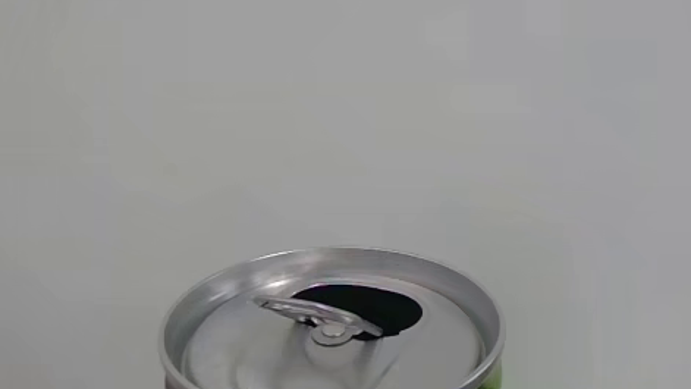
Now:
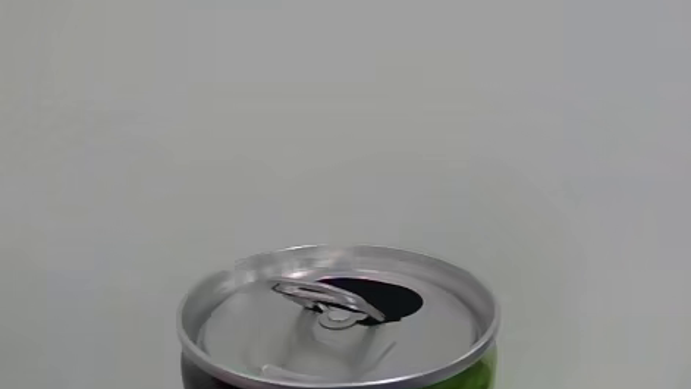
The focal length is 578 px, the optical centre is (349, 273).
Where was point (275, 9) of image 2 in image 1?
[380, 78]
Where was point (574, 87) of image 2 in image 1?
[610, 163]
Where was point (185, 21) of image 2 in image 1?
[311, 81]
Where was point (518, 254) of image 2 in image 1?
[550, 299]
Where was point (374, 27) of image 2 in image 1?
[456, 99]
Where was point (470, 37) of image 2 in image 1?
[530, 115]
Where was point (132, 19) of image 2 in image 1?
[272, 76]
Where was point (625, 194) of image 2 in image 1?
[645, 258]
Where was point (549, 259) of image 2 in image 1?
[576, 306]
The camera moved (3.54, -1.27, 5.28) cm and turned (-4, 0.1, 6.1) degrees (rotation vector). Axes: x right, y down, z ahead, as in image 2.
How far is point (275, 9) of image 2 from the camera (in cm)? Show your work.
In image 1: (380, 78)
Lens distortion: small
Corrected for the turn = (380, 78) rotated by (4, -0.1, -6.1) degrees = (356, 30)
Shift in x = 356 - 275 = 81 px
Pixels from centre = 356 - 349 = 7 px
Depth = (focal length · move right - pixels from centre · move ahead) / shift = (578 · 3.54 - 7 · 5.28) / 81 = (2046.12 - 36.96) / 81 = 2009.16 / 81 = 24.8 cm
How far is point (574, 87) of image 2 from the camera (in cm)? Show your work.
In image 1: (610, 163)
Lens distortion: small
Corrected for the turn = (610, 163) rotated by (4, -0.1, -6.1) degrees = (598, 93)
Shift in x = 598 - 574 = 24 px
Pixels from centre = 598 - 349 = 249 px
Depth = (focal length · move right - pixels from centre · move ahead) / shift = (578 · 3.54 - 249 · 5.28) / 24 = (2046.12 - 1314.72) / 24 = 731.4 / 24 = 30.5 cm
